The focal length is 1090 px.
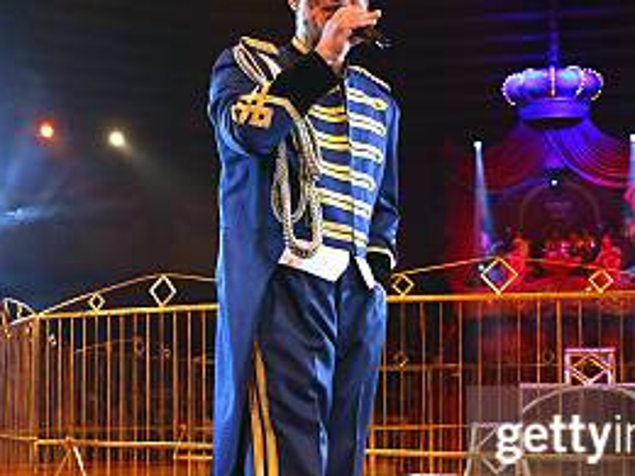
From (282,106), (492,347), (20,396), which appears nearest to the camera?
(282,106)

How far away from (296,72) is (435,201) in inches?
603

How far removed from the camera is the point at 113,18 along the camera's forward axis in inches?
629

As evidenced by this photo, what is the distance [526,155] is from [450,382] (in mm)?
4136

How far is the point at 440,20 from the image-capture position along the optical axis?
56.1 ft

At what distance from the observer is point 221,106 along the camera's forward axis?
7.69 ft

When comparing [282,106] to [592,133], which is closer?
[282,106]

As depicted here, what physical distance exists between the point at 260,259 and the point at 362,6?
1.99 ft

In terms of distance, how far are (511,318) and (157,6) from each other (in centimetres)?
683

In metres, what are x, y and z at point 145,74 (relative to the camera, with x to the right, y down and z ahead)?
(-2.54, -2.41, 16.29)

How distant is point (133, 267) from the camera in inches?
636

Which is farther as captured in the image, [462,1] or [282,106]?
[462,1]

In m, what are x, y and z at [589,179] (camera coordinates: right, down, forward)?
(4.22, -0.90, 16.90)

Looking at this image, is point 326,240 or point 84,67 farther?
point 84,67

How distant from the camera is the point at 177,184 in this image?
1656 centimetres

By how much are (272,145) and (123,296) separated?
14.3 metres

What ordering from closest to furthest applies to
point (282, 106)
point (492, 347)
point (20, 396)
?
point (282, 106)
point (20, 396)
point (492, 347)

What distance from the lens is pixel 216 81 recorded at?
2430 mm

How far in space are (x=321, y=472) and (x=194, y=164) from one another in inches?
573

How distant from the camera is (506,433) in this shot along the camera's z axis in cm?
841

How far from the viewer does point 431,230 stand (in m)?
17.4

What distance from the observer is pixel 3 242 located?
15.2m

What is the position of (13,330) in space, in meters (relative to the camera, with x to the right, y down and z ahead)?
(-1.91, 0.58, 6.85)
